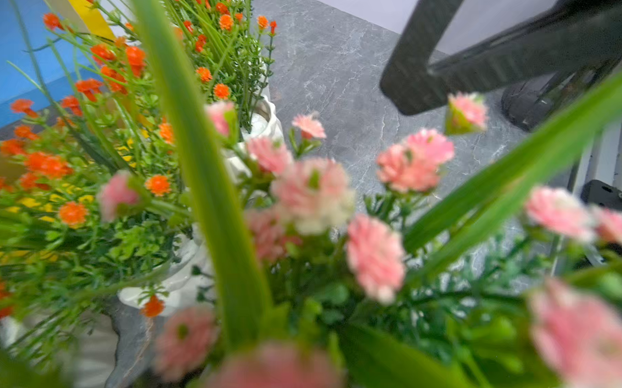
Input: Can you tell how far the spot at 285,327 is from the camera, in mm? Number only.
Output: 62
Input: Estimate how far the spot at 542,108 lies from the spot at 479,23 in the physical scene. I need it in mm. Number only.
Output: 357
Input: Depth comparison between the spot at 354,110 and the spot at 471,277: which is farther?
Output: spot at 354,110
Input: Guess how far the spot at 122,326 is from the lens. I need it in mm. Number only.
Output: 210
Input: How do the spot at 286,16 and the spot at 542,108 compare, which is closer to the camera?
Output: spot at 542,108
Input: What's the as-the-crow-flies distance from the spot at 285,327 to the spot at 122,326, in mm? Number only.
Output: 232
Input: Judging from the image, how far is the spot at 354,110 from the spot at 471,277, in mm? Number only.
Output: 316
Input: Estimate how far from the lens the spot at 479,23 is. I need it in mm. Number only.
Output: 80
